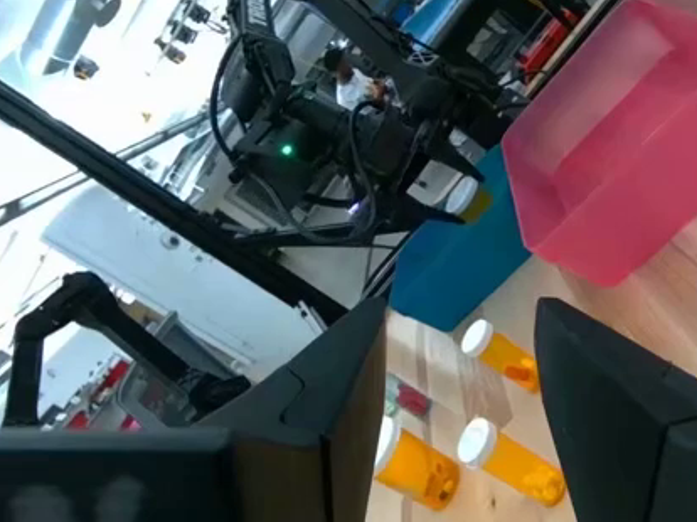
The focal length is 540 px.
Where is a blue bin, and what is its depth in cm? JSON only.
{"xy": [457, 261], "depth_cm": 54.4}
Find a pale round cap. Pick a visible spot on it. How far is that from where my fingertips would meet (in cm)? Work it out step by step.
Where the fingertips would meet: pixel (453, 311), depth ~ 10.9 cm
Pale round cap: pixel (463, 191), depth ~ 58.9 cm
Ahead = object depth - fingertip depth = 58.9 - 10.9 = 48.0 cm
Right of the fingertips ~ 5.8 cm
Down from the fingertips ~ -4.9 cm
Distance = sqrt(ahead**2 + right**2 + down**2) = sqrt(48.0**2 + 5.8**2 + (-4.9)**2) = 48.6 cm
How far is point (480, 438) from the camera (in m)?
0.311
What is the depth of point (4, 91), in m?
0.653
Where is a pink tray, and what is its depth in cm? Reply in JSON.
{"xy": [598, 201], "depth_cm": 36.2}
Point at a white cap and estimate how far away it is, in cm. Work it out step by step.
Pixel: (478, 435)
Edges: (466, 463), (488, 421)
Apparent size = sqrt((488 - 466)**2 + (463 - 421)**2) = 47 px
Physical size ~ 2.6 cm
Distance = focal length * physical size / apparent size = 540 * 2.6 / 47 = 29.9 cm
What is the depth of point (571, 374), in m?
0.082
